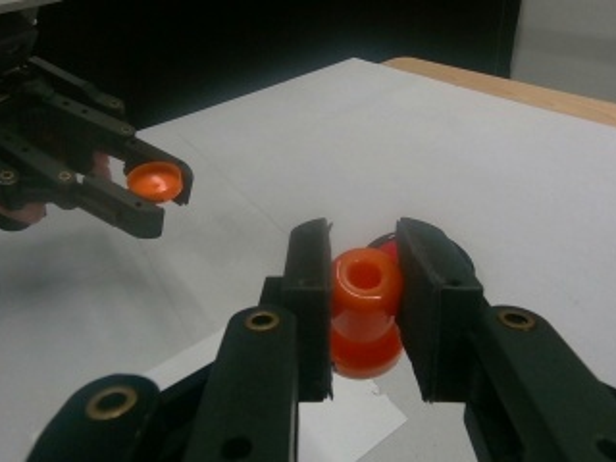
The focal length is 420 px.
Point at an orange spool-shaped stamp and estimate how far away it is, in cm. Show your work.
Pixel: (368, 282)
Opposite edges: (366, 249), (366, 376)
Apparent span = 376 - 249 = 127 px
Actual span ≈ 2.9 cm
Distance = focal length * actual span / apparent span = 420 * 2.9 / 127 = 9.6 cm
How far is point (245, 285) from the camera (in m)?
0.272
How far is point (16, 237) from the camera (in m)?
0.349
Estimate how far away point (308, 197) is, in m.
0.345
